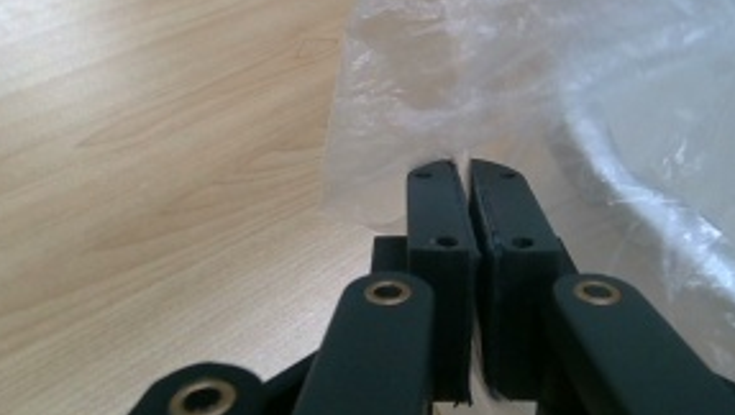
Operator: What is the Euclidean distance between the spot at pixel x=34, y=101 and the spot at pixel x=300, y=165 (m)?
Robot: About 0.129 m apart.
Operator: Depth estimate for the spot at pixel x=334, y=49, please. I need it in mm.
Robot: 341 mm or so.
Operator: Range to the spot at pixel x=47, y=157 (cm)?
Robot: Close to 26.7 cm.
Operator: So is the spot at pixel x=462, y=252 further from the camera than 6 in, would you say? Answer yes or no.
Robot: no
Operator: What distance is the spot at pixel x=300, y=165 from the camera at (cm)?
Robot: 28.5 cm from the camera.
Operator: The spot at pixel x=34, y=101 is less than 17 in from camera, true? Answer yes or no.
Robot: yes
